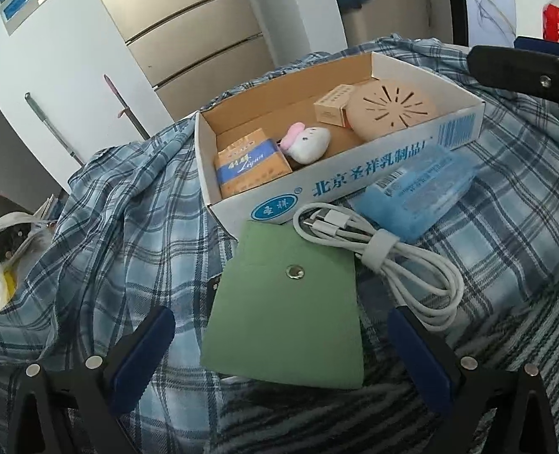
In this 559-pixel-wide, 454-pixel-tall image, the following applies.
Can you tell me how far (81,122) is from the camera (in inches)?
43.71

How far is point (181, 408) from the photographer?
11.3cm

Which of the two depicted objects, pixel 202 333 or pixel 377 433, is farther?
pixel 202 333

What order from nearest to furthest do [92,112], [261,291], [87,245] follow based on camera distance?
[261,291] < [87,245] < [92,112]

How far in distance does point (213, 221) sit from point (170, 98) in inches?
38.76

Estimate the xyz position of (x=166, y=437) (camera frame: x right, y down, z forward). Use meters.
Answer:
(-0.070, 0.129, 0.107)

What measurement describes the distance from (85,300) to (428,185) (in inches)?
11.39

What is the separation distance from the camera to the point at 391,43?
0.295 m

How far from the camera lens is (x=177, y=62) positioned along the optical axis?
83.1 cm

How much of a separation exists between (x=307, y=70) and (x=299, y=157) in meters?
0.159

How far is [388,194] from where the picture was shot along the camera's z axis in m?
0.142

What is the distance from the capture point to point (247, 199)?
0.503 ft

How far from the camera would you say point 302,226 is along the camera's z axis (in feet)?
0.542

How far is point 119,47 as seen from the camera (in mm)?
952

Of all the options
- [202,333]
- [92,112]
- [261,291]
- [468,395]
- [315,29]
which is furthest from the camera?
[92,112]

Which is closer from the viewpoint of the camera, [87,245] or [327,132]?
[327,132]

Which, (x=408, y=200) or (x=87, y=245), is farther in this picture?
(x=87, y=245)

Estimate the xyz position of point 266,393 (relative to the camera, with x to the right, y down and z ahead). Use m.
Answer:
(-0.006, 0.072, 0.095)

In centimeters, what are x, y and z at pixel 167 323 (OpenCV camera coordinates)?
(-4.8, 4.1, 9.7)

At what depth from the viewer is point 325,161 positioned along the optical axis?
0.148m

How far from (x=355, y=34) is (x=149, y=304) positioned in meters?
1.618

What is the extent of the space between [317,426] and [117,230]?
0.253m

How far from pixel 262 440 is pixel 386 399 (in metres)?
0.052
